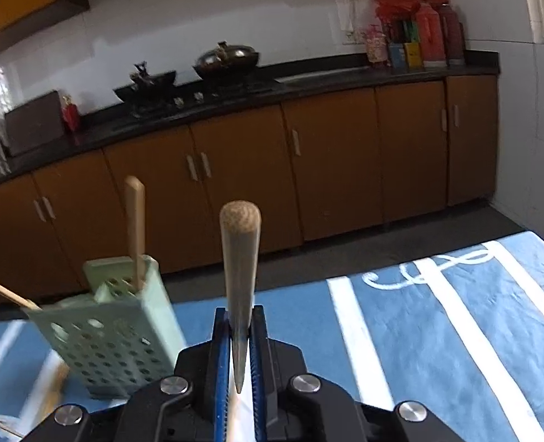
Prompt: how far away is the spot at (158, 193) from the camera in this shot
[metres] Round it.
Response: 1.4 m

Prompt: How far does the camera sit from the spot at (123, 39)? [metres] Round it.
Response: 1.6 m

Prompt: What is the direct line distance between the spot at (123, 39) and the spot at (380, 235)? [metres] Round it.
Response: 1.7 m

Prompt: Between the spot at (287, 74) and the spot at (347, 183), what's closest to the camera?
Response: The spot at (347, 183)

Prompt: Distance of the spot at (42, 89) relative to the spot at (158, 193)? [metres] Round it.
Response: 1.1 m

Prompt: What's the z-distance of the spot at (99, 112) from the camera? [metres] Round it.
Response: 1.7 m

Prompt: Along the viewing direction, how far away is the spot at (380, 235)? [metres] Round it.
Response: 1.7 m

